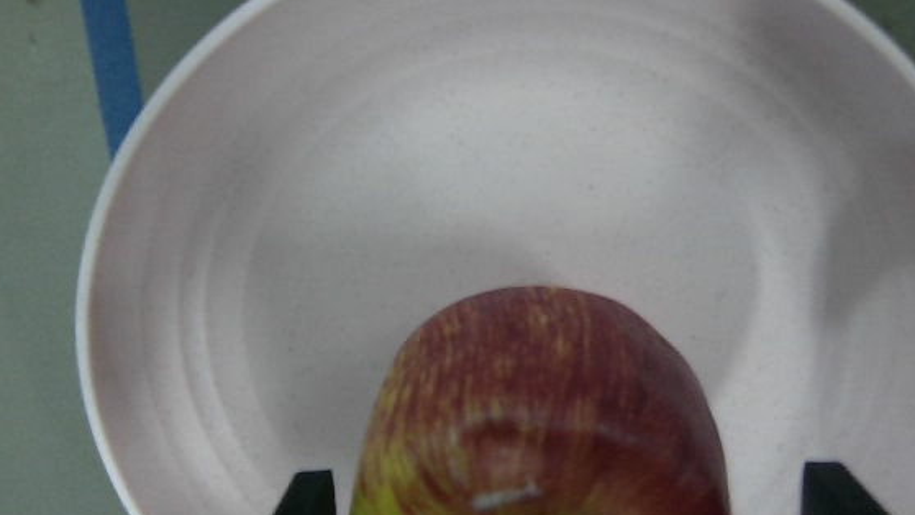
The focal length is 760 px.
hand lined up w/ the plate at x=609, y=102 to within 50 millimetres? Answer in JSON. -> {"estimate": false}
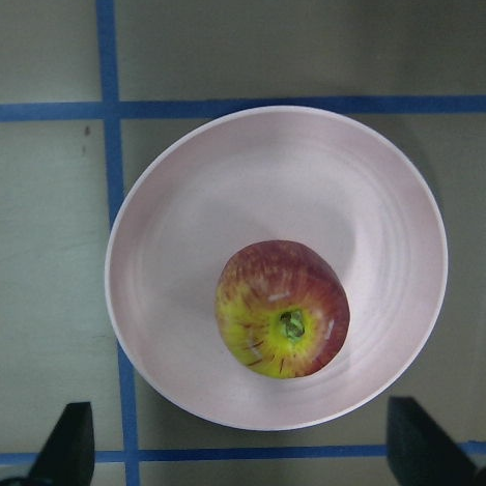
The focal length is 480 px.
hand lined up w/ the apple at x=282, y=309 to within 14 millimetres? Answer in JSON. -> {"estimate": false}
